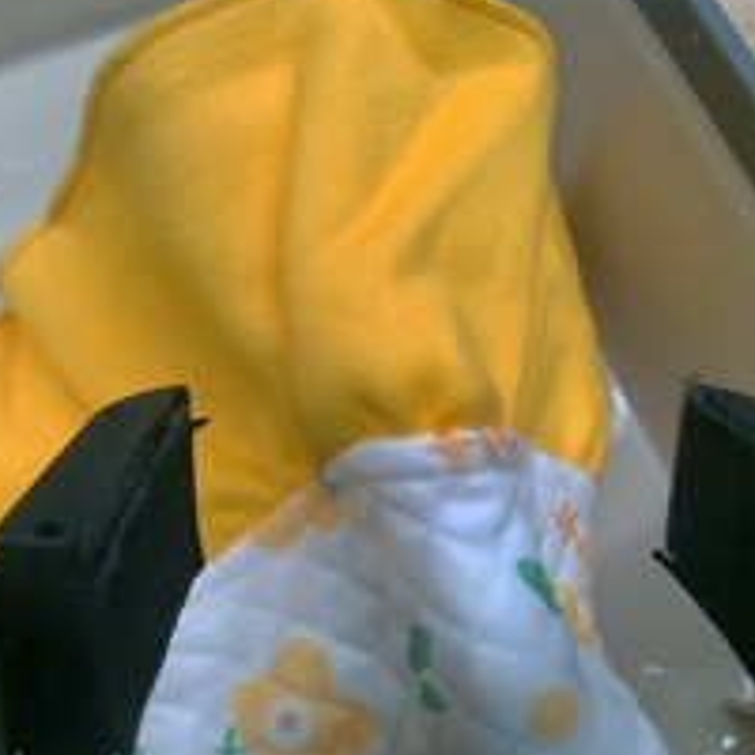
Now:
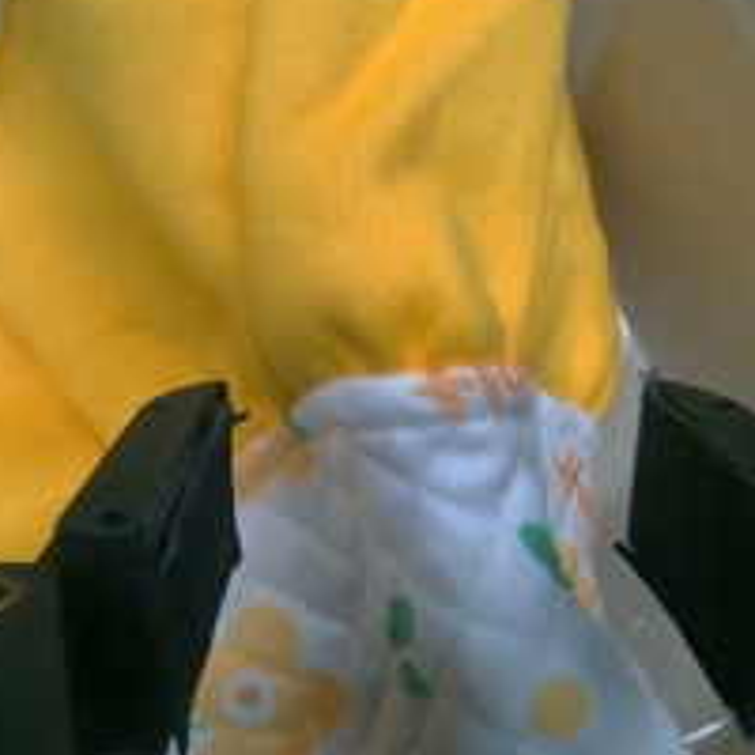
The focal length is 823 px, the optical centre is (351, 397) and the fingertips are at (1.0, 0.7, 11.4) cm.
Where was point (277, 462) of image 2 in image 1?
[311, 514]
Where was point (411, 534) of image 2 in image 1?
[425, 568]
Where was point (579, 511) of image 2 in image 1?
[575, 556]
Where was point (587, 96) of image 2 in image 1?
[574, 199]
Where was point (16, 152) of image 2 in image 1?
[89, 255]
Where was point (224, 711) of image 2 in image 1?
[266, 737]
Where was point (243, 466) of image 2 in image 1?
[281, 516]
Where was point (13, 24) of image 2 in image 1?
[91, 155]
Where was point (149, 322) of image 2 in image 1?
[201, 396]
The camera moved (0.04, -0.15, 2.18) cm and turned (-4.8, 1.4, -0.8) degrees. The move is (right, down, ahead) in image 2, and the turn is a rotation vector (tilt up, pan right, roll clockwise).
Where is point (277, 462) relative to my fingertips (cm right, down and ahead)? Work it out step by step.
Same point in image 1: (311, 514)
Lens distortion: small
Without the rotation = (311, 514) rotated by (4.8, -1.4, 0.8) degrees = (290, 444)
Disparity in y = 444 - 462 = -18 px
Pixels from centre = 444 - 397 = 47 px
Depth = (focal length * move down - pixels from centre * move ahead) / disparity = (823 * (-0.15) - 47 * 2.18) / (-18) = (-123.45 - 102.46) / (-18) = -225.91 / (-18) = 12.6 cm
Right of the camera = (x - centre x) * depth / focal length = (277 - 351) * 12.6 / 823 = -1.1 cm
Down from the camera = (y - centre y) * depth / focal length = (462 - 397) * 12.6 / 823 = 1.0 cm
From the fingertips = (right, down, depth) - fingertips = (-1.1, 1.0, 12.6) - (1.0, 0.7, 11.4) = (-2.1, 0.3, 1.2) cm
Is that point where the fingertips would close? maybe
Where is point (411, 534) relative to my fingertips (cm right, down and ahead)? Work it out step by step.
Same point in image 1: (425, 568)
Lens distortion: small
Without the rotation = (425, 568) rotated by (4.8, -1.4, 0.8) degrees = (402, 498)
Disparity in y = 498 - 534 = -36 px
Pixels from centre = 498 - 397 = 101 px
Depth = (focal length * move down - pixels from centre * move ahead) / disparity = (823 * (-0.15) - 101 * 2.18) / (-36) = (-123.45 - 220.18) / (-36) = -343.63 / (-36) = 9.5 cm
Right of the camera = (x - centre x) * depth / focal length = (411 - 351) * 9.5 / 823 = 0.7 cm
Down from the camera = (y - centre y) * depth / focal length = (534 - 397) * 9.5 / 823 = 1.6 cm
From the fingertips = (right, down, depth) - fingertips = (0.7, 1.6, 9.5) - (1.0, 0.7, 11.4) = (-0.3, 0.9, -1.9) cm
Is that point where the fingertips would close? yes
